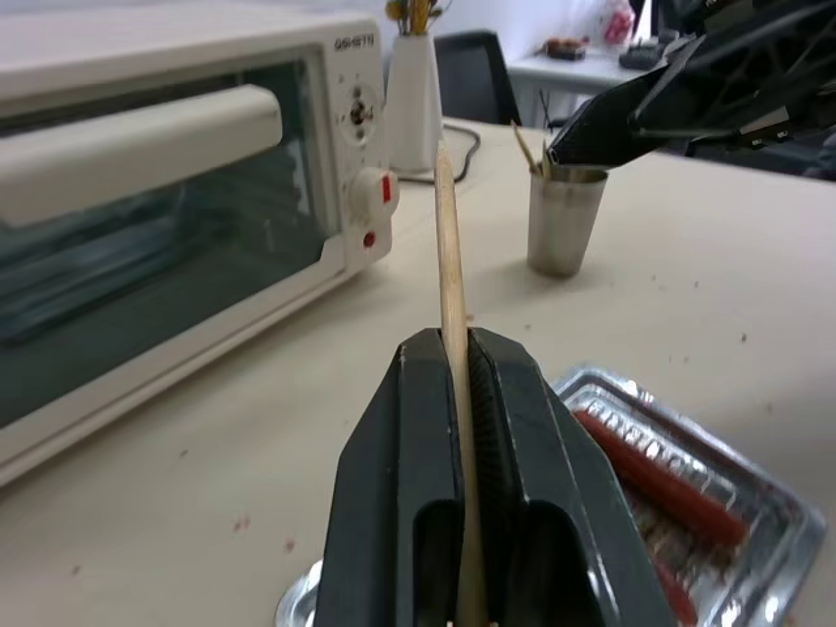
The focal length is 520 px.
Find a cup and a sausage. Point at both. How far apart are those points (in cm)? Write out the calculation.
Cup: pixel (564, 201), depth ≈ 39.6 cm
Sausage: pixel (672, 493), depth ≈ 24.4 cm
Difference across the image ≈ 17.3 cm
Depth difference = 39.6 - 24.4 = 15.2 cm
Straight-line distance = √(difference across the image² + depth difference²) = √(17.3² + 15.2²) = 23.0 cm
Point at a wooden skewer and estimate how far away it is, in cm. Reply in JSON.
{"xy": [472, 608], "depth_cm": 6.7}
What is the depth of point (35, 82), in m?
0.186
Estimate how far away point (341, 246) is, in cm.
37.1
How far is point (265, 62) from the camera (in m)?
0.269
